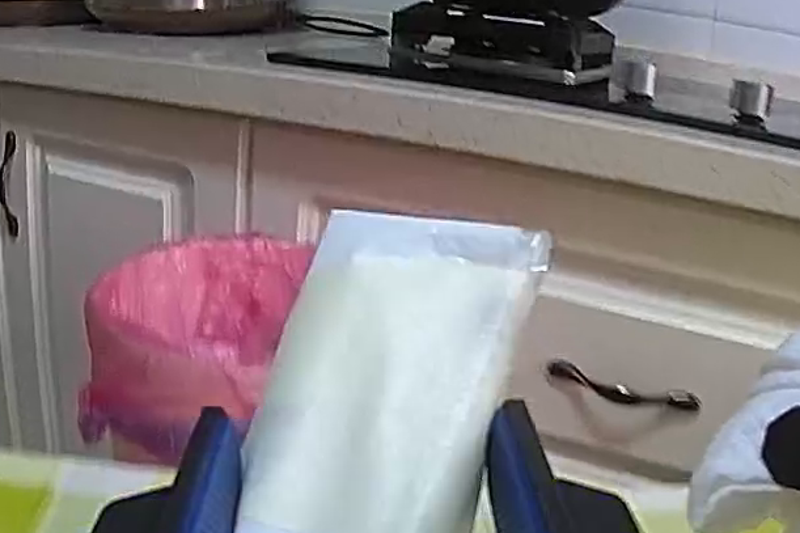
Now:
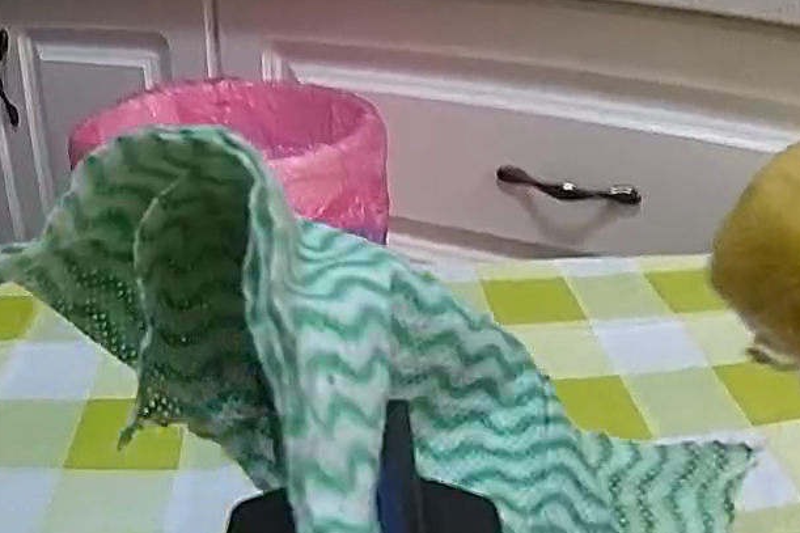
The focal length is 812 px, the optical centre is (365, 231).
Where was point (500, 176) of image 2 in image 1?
[552, 370]
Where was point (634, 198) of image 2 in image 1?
[691, 405]
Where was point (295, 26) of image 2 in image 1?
[339, 182]
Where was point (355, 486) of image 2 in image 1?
moved
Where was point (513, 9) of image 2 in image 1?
[588, 195]
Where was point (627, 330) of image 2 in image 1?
out of view
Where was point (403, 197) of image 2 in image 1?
hidden
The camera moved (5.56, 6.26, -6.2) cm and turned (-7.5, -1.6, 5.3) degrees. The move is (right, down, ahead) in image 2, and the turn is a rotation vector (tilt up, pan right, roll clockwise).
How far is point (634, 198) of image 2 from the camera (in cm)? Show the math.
Match in image 1: (691, 405)
Lens distortion: too large to triangulate
Depth by eye ~ 65.7 cm
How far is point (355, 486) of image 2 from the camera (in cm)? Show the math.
Match in image 1: it moved, so can't triangulate
Depth by eye ~ 9.2 cm
